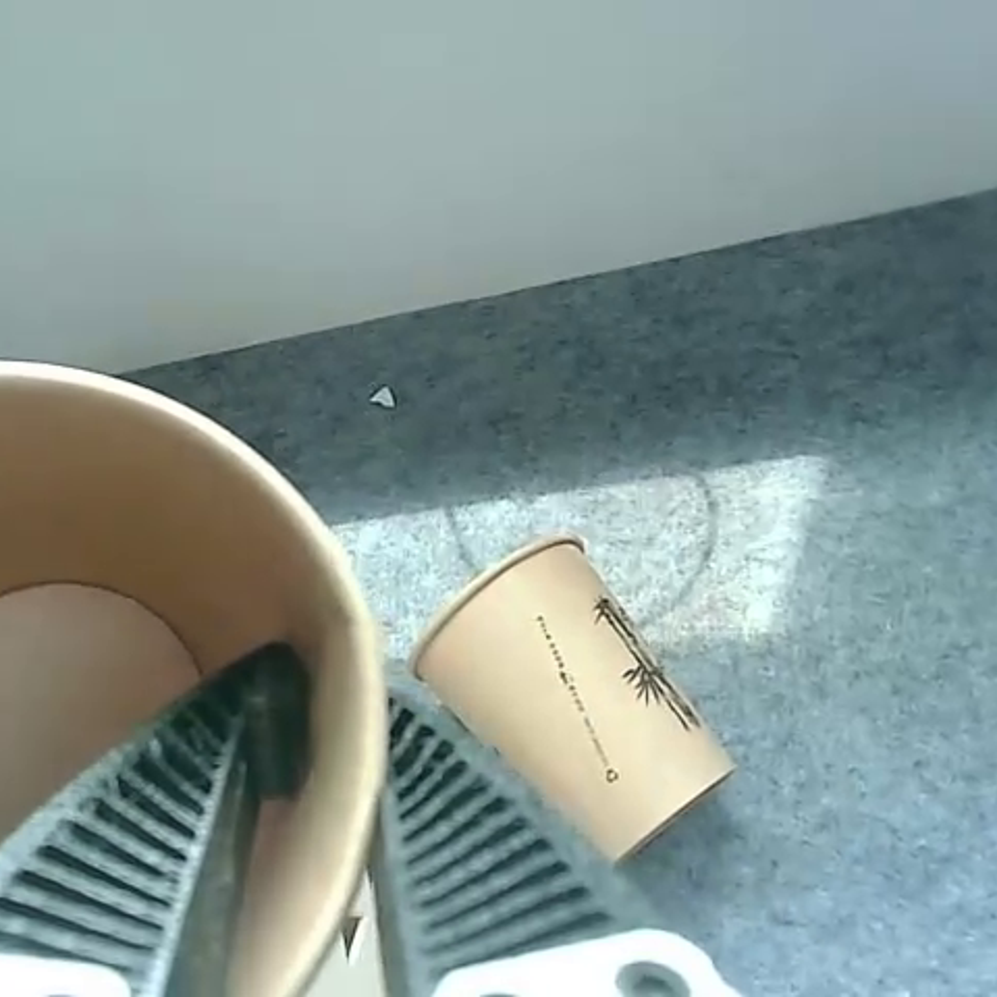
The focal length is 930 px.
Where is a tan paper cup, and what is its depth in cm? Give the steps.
Location: (534, 655)
Opposite edges: (475, 579), (671, 822)
Span in the image = √((671 - 475)² + (822 - 579)²) = 312 px
Real span ≈ 8.6 cm
Distance = focal length × real span / span in the image = 930 × 8.6 / 312 = 25.6 cm
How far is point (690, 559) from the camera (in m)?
0.342
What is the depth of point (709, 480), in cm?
35.2
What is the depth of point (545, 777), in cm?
27.6
